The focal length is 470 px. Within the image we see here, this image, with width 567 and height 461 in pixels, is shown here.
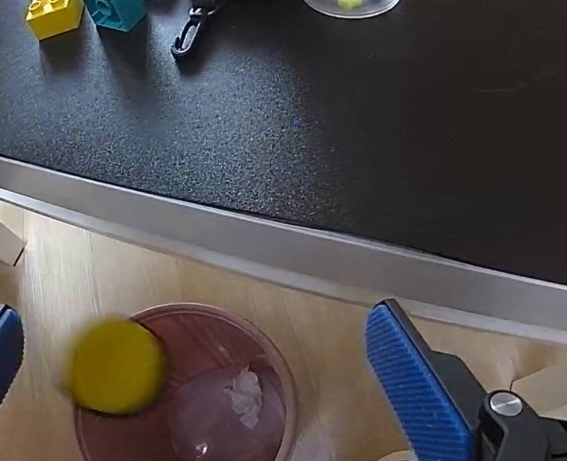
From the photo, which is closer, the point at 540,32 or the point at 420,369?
the point at 420,369

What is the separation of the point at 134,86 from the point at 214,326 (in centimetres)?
28.4

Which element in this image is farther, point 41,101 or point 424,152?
point 41,101

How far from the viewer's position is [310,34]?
22.5 cm

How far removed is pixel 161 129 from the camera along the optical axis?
0.208 m

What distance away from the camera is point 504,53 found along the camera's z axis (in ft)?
0.672

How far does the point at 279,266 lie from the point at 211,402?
421 mm

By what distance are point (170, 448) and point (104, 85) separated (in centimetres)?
46.4

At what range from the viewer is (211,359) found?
56.1cm

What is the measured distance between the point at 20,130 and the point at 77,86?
41 mm

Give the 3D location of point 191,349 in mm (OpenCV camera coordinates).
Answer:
(-101, 137, 515)

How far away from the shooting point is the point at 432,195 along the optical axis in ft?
0.582

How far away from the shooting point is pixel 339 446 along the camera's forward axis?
0.538 meters

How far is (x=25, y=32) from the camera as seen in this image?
0.265 metres

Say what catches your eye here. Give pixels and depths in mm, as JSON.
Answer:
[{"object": "crumpled tissue", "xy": [245, 391], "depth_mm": 564}]

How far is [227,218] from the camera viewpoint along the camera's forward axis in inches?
7.38

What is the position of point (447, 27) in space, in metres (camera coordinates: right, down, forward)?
(0.090, -0.101, 0.216)

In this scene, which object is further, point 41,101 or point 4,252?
point 4,252
